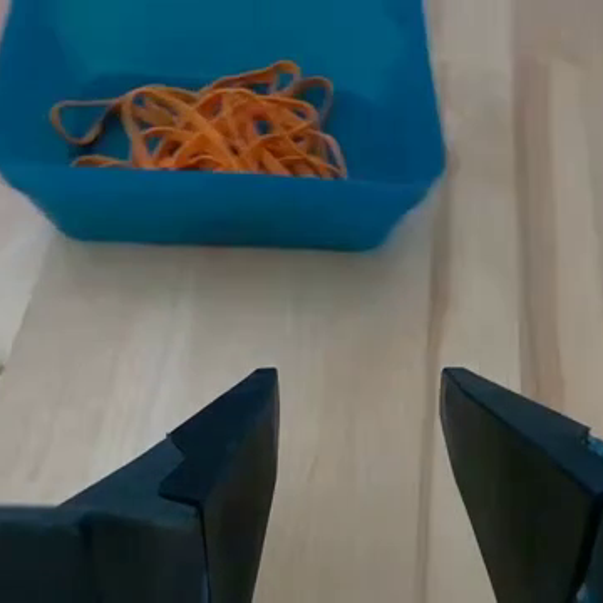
[request] whats the distance gripper tips -> the blue basket at [89, 49]
(in inches) Answer in JSON.
[reply] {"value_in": 10}
